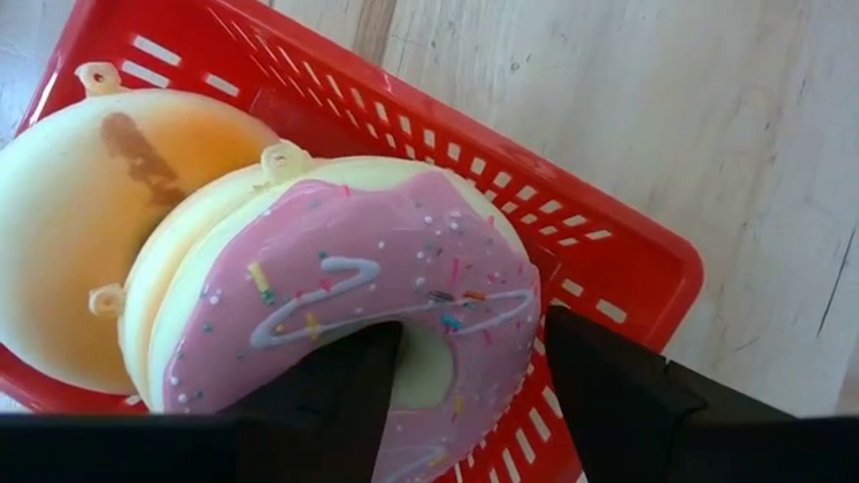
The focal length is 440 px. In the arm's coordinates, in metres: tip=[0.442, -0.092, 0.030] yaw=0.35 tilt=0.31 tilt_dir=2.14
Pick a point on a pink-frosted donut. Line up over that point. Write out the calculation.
Pink-frosted donut: pixel (336, 281)
Where the gripper would land: (473, 321)
Offset right in the picture ≈ -0.023 m
Offset up in the picture ≈ 0.015 m
Picture right, in the arm's axes = (cos(yaw), sin(yaw)) = (cos(0.35), sin(0.35)) = (0.939, 0.343)
Picture up, in the arm's axes = (-sin(yaw), cos(yaw)) = (-0.343, 0.939)
Move = offset right * picture right + offset up * picture up = -0.023 * (0.939, 0.343) + 0.015 * (-0.343, 0.939) = (-0.027, 0.006) m
Target = tip + move = (0.442, -0.092) + (-0.027, 0.006) = (0.415, -0.086) m
Length of the move = sqrt((-0.027)^2 + 0.006^2) = 0.028 m
Lined up before the move (within 0.02 m)? 0.028 >= 0.02, so no
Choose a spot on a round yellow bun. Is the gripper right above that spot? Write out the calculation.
Round yellow bun: pixel (93, 230)
Where the gripper would land: (473, 321)
Offset right in the picture ≈ -0.081 m
Offset up in the picture ≈ 0.023 m
Picture right, in the arm's axes = (cos(yaw), sin(yaw)) = (cos(0.35), sin(0.35)) = (0.939, 0.343)
Picture up, in the arm's axes = (-sin(yaw), cos(yaw)) = (-0.343, 0.939)
Move = offset right * picture right + offset up * picture up = -0.081 * (0.939, 0.343) + 0.023 * (-0.343, 0.939) = (-0.084, -0.006) m
Target = tip + move = (0.442, -0.092) + (-0.084, -0.006) = (0.358, -0.098) m
Length of the move = sqrt((-0.084)^2 + (-0.006)^2) = 0.084 m
Lined up (within 0.02 m)? 0.084 >= 0.02, so no
